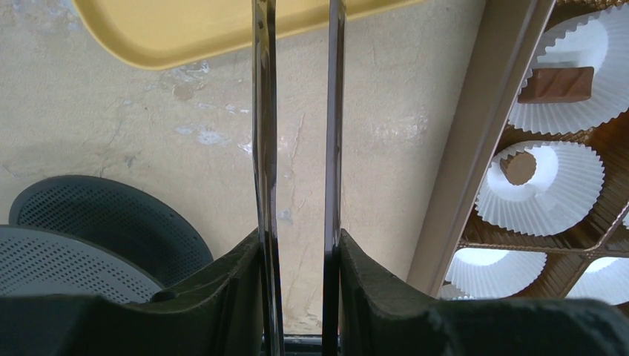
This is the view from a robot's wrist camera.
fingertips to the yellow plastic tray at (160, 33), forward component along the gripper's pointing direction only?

10.8 centimeters

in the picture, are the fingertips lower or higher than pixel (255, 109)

lower

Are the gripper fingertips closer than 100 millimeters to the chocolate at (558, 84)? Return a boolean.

false

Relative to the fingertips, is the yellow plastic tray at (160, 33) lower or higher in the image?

higher

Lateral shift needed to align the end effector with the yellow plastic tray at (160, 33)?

8.6 centimeters left

